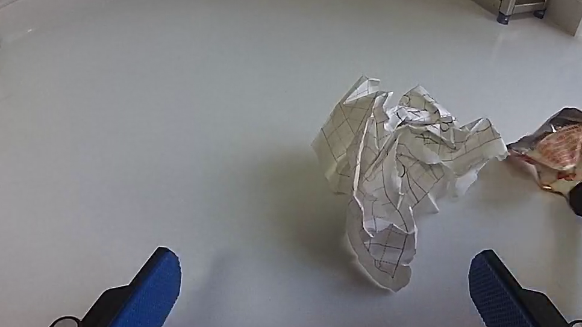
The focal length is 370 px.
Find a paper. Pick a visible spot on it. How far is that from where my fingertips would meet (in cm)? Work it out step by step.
Where the fingertips would meet: pixel (324, 245), depth ≈ 13.1 cm
Paper: pixel (403, 155), depth ≈ 14.6 cm
Ahead = object depth − fingertip depth = 14.6 − 13.1 = 1.5 cm
Right of the fingertips ≈ 3.2 cm
Down from the fingertips ≈ -3.2 cm
Distance = √(ahead² + right² + down²) = √(1.5² + 3.2² + (-3.2)²) = 4.8 cm
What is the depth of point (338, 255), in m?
0.153
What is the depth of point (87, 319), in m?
0.068
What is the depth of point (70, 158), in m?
0.180
